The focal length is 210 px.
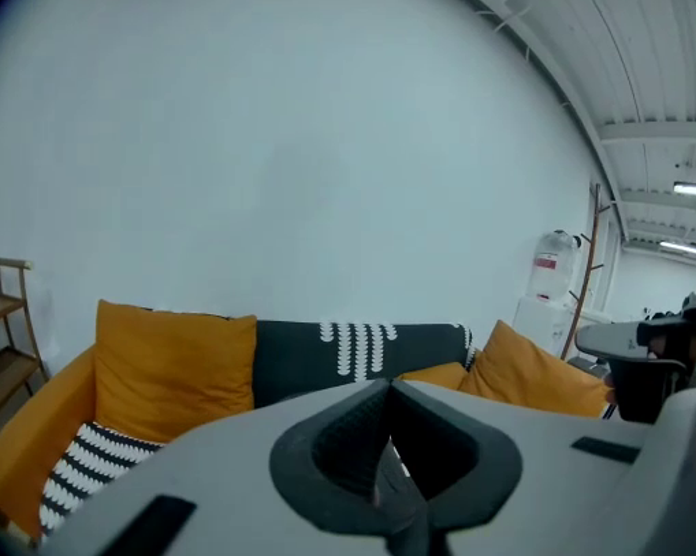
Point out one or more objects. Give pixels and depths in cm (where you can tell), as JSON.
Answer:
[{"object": "white wall", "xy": [327, 157], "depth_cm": 65.5}, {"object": "orange cushion", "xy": [171, 370]}]

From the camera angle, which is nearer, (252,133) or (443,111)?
(252,133)

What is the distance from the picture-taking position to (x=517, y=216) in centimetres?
94.9

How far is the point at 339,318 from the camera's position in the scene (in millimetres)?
791

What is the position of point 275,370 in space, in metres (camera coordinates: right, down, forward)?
(-0.249, 0.309, 0.660)

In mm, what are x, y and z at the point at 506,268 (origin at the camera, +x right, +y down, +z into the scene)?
(928, -56, 999)

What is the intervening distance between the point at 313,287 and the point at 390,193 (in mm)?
452

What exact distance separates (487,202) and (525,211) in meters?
0.402

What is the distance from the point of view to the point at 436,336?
878 millimetres

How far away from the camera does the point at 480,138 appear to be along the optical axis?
0.784 meters

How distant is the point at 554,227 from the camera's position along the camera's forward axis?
1095mm

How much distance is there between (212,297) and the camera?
0.650m

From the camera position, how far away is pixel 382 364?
0.776 m

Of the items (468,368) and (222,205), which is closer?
(222,205)

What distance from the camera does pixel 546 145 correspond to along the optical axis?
0.930 m

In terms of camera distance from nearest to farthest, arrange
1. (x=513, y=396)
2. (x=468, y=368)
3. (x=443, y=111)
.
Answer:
(x=513, y=396) < (x=443, y=111) < (x=468, y=368)

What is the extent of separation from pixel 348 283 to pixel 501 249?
891 mm

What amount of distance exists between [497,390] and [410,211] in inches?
30.24
